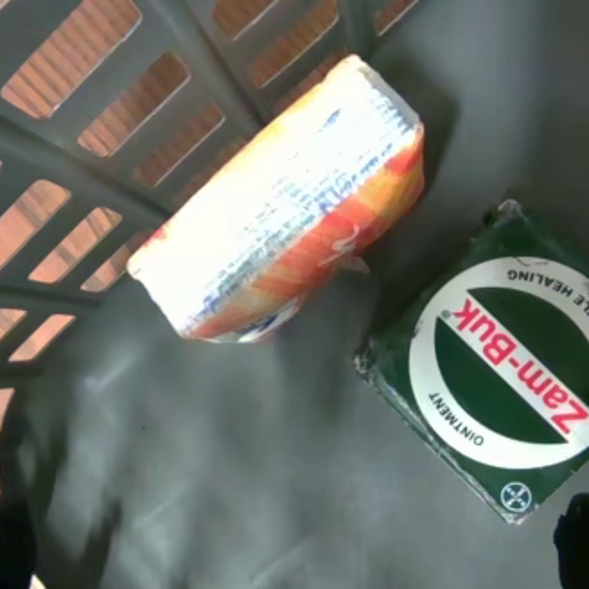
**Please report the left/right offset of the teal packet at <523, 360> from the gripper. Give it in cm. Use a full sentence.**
Measured sideways from the fingers, the position of the teal packet at <523, 360> is 6 cm right.

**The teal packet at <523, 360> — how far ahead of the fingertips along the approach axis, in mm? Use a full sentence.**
Along where the gripper points, the separation between its tips and the teal packet at <523, 360> is 62 mm.

